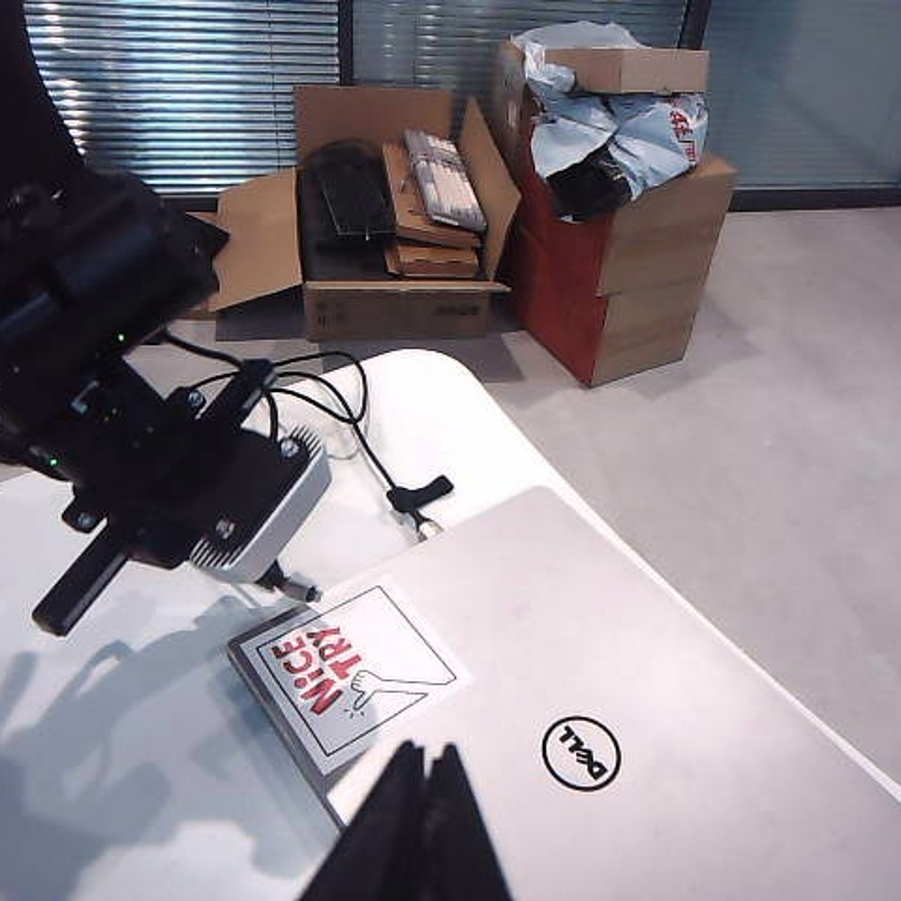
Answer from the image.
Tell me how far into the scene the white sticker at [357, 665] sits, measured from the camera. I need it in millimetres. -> Roughly 455 mm from the viewpoint.
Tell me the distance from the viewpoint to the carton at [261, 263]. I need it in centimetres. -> 189.5 cm.
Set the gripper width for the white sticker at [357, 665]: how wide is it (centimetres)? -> About 8.6 cm across.
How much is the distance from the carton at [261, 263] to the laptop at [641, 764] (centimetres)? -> They're about 168.9 cm apart.
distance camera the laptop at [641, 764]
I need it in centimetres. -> Roughly 43.0 cm.
